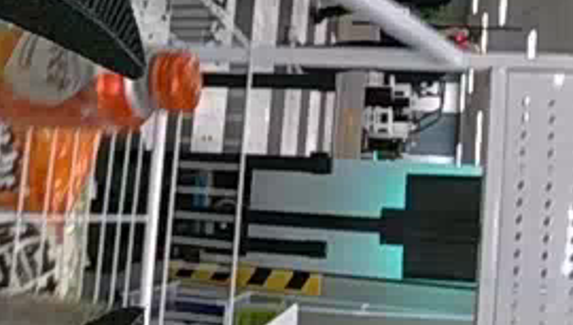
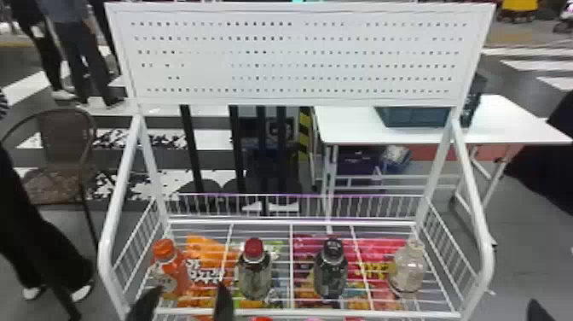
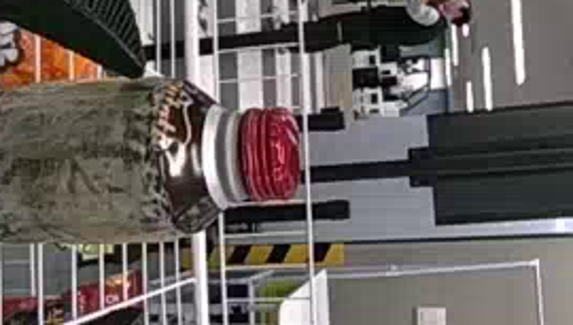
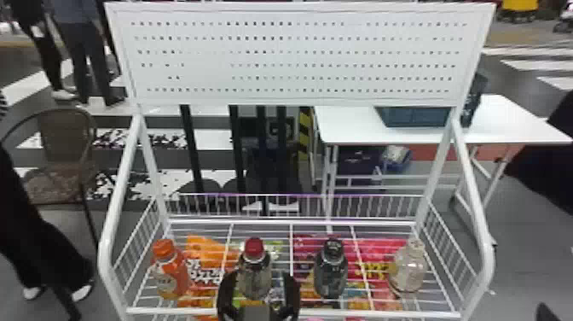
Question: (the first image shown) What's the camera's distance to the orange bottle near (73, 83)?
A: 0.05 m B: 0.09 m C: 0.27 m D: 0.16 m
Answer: C

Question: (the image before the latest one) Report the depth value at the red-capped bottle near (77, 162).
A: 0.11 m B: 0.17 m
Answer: B

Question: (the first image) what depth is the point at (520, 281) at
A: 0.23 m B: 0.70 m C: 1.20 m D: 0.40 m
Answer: D

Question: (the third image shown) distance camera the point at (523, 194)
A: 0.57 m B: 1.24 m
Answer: B

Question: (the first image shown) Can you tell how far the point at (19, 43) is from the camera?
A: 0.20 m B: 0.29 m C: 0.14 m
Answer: B

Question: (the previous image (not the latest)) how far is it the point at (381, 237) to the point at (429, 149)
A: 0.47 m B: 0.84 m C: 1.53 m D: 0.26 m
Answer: B

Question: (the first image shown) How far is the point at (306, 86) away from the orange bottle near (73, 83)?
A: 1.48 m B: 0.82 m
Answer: A

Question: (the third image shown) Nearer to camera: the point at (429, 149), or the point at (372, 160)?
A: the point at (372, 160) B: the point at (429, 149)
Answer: B

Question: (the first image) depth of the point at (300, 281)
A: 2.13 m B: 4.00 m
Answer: A

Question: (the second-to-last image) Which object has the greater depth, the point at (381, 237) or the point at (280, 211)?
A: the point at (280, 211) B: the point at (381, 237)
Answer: B

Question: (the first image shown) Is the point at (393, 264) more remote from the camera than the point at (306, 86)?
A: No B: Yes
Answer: B

